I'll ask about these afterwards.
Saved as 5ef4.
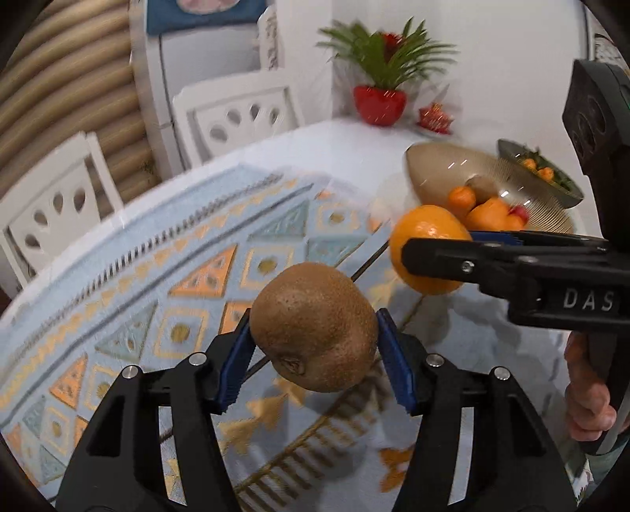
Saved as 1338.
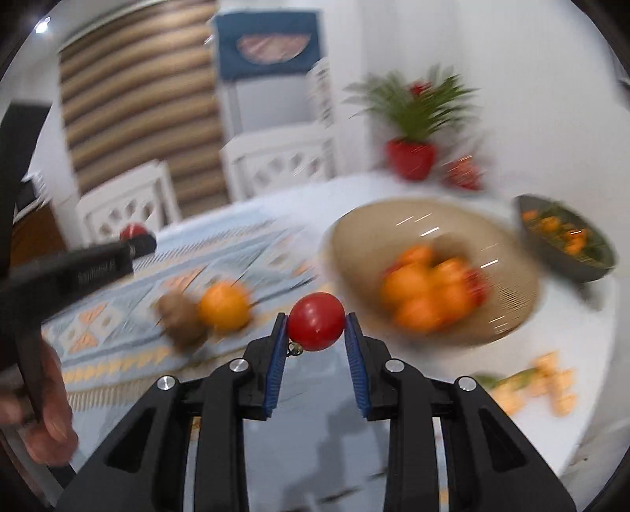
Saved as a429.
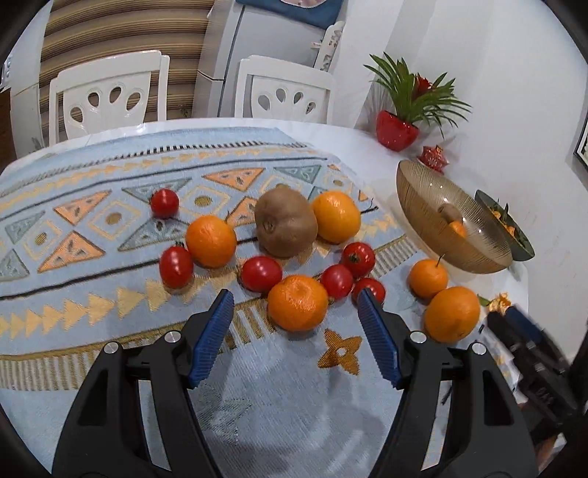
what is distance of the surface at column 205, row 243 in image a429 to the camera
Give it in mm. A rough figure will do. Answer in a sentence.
The camera is 157 millimeters from the surface at column 205, row 243 in image a429.

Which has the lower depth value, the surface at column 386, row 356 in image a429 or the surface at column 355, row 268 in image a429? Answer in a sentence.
The surface at column 386, row 356 in image a429 is nearer the lens.

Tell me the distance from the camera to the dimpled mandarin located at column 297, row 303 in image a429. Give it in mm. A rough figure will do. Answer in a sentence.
The camera is 146 millimeters from the dimpled mandarin located at column 297, row 303 in image a429.

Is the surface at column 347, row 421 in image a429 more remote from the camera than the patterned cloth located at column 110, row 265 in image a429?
no

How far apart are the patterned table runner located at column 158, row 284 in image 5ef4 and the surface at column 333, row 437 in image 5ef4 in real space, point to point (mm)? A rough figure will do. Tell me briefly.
Looks like 205 millimeters.

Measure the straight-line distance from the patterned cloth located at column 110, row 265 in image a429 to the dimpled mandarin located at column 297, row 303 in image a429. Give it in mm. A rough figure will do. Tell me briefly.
Around 158 millimeters.

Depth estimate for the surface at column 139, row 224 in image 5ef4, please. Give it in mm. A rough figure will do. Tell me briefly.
294 millimeters.

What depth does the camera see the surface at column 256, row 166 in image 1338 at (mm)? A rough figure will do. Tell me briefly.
679 millimeters, roughly.

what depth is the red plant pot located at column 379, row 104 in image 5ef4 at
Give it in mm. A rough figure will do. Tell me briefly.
Somewhere near 549 millimeters.

